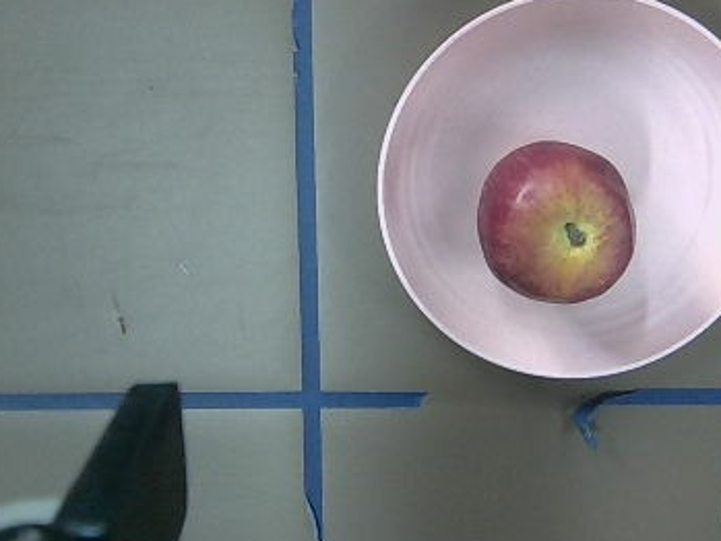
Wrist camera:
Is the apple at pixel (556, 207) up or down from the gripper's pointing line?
down
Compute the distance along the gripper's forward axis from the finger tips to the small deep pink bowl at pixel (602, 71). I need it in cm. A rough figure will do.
33cm
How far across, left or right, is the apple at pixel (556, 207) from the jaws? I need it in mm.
51mm to the right
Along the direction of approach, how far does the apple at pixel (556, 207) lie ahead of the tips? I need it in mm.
269mm
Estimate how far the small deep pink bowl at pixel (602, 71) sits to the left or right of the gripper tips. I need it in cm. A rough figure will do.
8cm to the right
